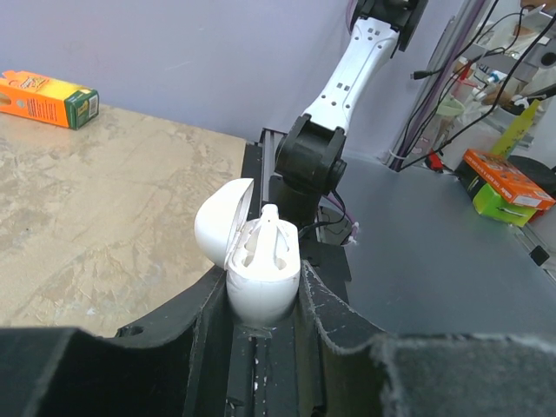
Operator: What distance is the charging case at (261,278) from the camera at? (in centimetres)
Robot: 10.2 cm
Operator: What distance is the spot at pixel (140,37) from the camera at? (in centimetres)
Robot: 61.9 cm
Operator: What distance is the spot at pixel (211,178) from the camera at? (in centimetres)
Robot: 54.9 cm
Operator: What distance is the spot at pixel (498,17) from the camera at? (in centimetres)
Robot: 65.5 cm
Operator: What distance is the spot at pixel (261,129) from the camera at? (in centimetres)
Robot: 73.3 cm
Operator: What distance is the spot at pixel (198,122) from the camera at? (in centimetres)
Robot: 71.8 cm
